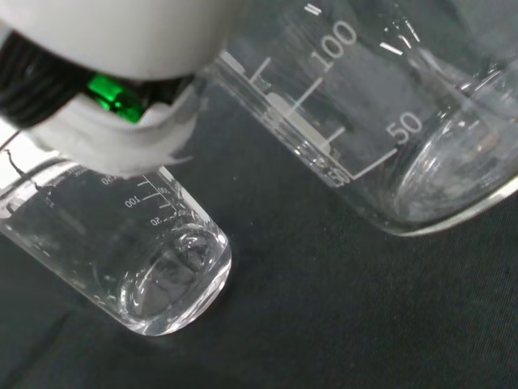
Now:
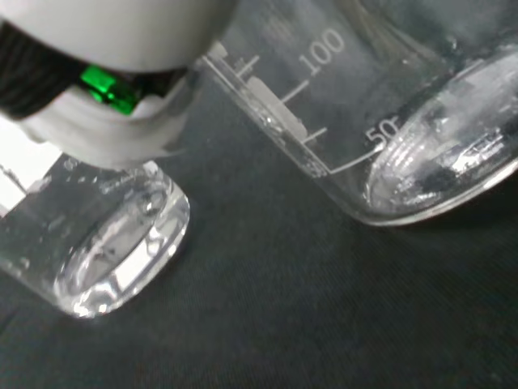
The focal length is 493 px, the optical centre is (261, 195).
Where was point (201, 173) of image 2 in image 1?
[236, 212]
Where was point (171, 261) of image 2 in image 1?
[222, 297]
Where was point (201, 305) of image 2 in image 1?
[257, 343]
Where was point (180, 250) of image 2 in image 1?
[229, 287]
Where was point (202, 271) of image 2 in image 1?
[253, 312]
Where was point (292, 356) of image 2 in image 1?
out of view
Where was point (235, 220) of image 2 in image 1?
[276, 270]
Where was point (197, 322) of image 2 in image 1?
[257, 358]
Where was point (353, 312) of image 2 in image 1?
[383, 372]
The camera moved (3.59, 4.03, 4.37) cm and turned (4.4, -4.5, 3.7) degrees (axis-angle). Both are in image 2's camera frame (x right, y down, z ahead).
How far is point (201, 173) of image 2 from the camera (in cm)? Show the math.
Match in image 1: (236, 212)
Lens distortion: small
Without the rotation = (236, 212) rotated by (-4.4, 4.5, -3.7) degrees = (277, 250)
Disparity in y = 250 - 173 = 77 px
Pixels from centre = 250 - 195 = 55 px
Depth = (focal length * move down - pixels from centre * move ahead) / disparity = (493 * 4.03 - 55 * 4.37) / 77 = (1986.79 - 240.35) / 77 = 1746.44 / 77 = 22.7 cm
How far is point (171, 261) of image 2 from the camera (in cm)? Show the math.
Match in image 1: (222, 297)
Lens distortion: small
Without the rotation = (222, 297) rotated by (-4.4, 4.5, -3.7) degrees = (268, 338)
Disparity in x = 268 - 171 = 97 px
Pixels from centre = 268 - 261 = 7 px
Depth = (focal length * move right - pixels from centre * move ahead) / disparity = (493 * 3.59 - 7 * 4.37) / 97 = (1769.87 - 30.59) / 97 = 1739.28 / 97 = 17.9 cm
